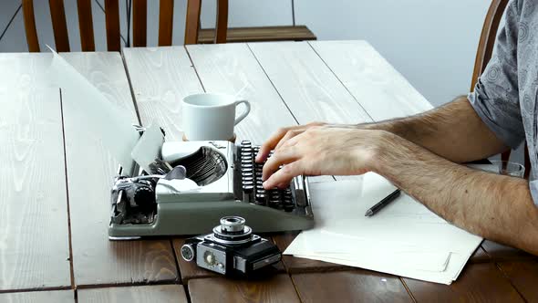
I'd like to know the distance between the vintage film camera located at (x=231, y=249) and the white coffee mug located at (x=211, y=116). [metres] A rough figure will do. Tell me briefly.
Roughly 0.4 metres.

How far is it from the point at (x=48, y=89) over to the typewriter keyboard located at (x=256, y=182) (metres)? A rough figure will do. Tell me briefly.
Straight line: 0.7 metres.

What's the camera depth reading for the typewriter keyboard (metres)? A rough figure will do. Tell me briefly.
1.9 metres from the camera.

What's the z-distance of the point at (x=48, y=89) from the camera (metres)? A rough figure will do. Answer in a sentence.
The depth is 2.4 metres.

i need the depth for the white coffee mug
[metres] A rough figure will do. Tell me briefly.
2.0 metres, roughly.

